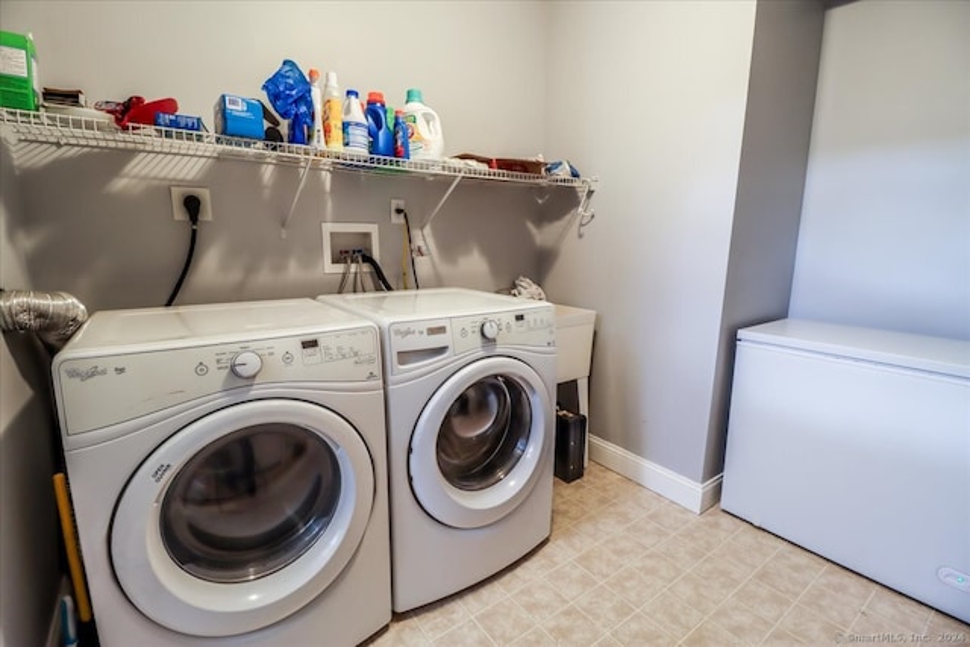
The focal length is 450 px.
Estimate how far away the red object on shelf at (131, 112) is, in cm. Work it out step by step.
Edges: (96, 109), (177, 101)
Physical span ≈ 20.7 cm
Span in pixels = sqrt((177 - 96)^2 + (109 - 101)^2) = 81 px
Depth = focal length * physical span / span in pixels = 450 * 20.7 / 81 = 115.0 cm
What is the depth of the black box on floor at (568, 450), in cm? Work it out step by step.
Edges: (571, 412), (569, 483)
Physical span ≈ 31.9 cm
Span in pixels = sqrt((571 - 569)^2 + (483 - 412)^2) = 71 px
Depth = focal length * physical span / span in pixels = 450 * 31.9 / 71 = 202.2 cm
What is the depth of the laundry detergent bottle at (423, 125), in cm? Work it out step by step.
Edges: (417, 89), (426, 159)
Physical span ≈ 25.0 cm
Span in pixels = sqrt((426 - 417)^2 + (159 - 89)^2) = 71 px
Depth = focal length * physical span / span in pixels = 450 * 25.0 / 71 = 158.5 cm
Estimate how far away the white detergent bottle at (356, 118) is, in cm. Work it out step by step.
Edges: (354, 89), (357, 153)
Physical span ≈ 19.8 cm
Span in pixels = sqrt((357 - 354)^2 + (153 - 89)^2) = 64 px
Depth = focal length * physical span / span in pixels = 450 * 19.8 / 64 = 139.2 cm
